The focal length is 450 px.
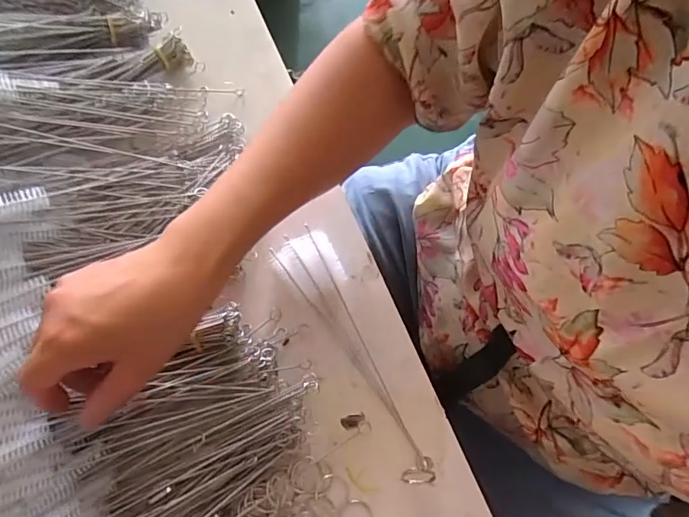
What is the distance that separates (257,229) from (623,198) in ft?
0.635

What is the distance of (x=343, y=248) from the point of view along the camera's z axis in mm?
380

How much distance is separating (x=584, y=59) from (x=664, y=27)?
2.8 centimetres

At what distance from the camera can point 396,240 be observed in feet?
1.451

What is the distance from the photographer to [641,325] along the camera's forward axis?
0.727 feet

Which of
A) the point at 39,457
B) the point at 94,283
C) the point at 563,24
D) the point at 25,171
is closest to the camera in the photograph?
the point at 563,24

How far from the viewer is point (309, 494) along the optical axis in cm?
32.6

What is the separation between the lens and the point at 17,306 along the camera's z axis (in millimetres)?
293

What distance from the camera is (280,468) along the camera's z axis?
1.073 ft

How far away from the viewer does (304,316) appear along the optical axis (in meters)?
0.364

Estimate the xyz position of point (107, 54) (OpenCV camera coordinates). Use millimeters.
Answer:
(-210, -181, 402)

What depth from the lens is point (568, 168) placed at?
22.1 cm

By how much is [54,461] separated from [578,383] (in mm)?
326

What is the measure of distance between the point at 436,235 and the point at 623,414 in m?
0.211

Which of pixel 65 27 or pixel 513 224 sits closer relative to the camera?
pixel 513 224

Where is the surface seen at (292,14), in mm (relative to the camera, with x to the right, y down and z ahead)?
(-156, -727, 1354)

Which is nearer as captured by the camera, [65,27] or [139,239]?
[139,239]

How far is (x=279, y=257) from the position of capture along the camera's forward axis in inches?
14.49

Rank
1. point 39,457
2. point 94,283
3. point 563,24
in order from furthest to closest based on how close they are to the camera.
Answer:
point 39,457
point 94,283
point 563,24

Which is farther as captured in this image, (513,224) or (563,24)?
(513,224)

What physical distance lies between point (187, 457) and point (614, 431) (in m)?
0.268

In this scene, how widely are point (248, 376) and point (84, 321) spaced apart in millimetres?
130

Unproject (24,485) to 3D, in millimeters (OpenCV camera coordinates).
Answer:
(-197, 139, 277)
